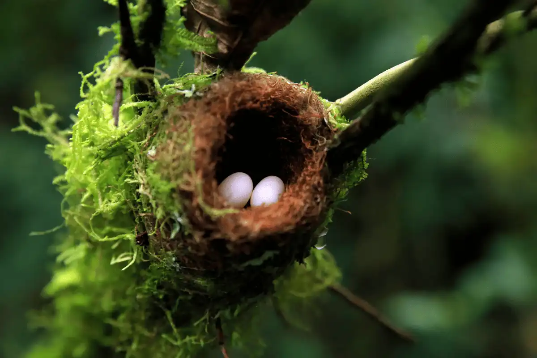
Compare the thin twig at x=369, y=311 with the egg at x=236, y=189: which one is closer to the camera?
Comparing the thin twig at x=369, y=311 with the egg at x=236, y=189, the nearer to the camera is the egg.
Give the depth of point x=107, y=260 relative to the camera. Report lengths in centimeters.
Point x=107, y=260 has a depth from the camera of 26.5 centimeters.
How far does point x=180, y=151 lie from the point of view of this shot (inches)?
The camera is separated from point x=180, y=151 by 8.0 inches.
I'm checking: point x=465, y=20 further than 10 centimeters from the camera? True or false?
true
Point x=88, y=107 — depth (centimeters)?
Point x=88, y=107 has a depth from the camera of 23.0 centimeters.
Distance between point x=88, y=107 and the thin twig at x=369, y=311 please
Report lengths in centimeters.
The segment joining point x=88, y=107 and the thin twig at x=369, y=311 has a length of 14.2 centimeters.
